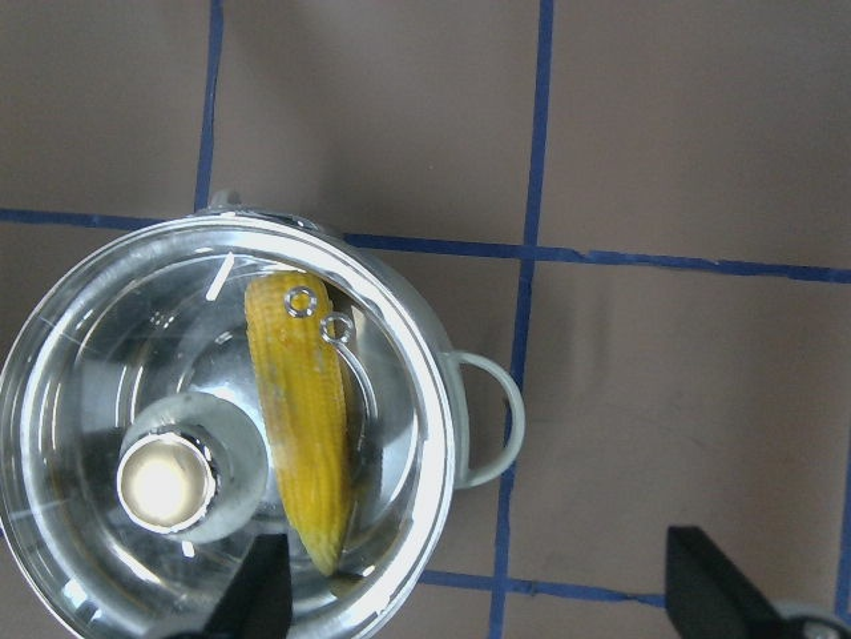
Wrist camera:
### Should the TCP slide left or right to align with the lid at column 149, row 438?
Pretty sure it's left.

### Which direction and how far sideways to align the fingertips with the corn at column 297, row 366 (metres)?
Roughly 0.088 metres to the left.

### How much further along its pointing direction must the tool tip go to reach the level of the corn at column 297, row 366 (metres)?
Something like 0.196 metres.

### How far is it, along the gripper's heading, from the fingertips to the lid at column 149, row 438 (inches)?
Looks like 3.9 inches.

